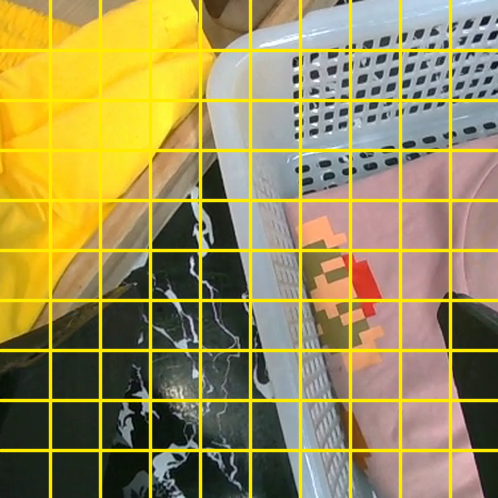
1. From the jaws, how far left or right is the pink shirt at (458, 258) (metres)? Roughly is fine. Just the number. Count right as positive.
+0.10
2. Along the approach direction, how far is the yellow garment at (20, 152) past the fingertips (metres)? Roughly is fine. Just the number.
0.14
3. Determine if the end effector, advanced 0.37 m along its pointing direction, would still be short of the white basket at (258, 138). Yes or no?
No
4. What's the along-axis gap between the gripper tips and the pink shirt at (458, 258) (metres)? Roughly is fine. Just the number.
0.11
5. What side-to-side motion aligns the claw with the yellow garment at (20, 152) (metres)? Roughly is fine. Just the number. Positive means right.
-0.15
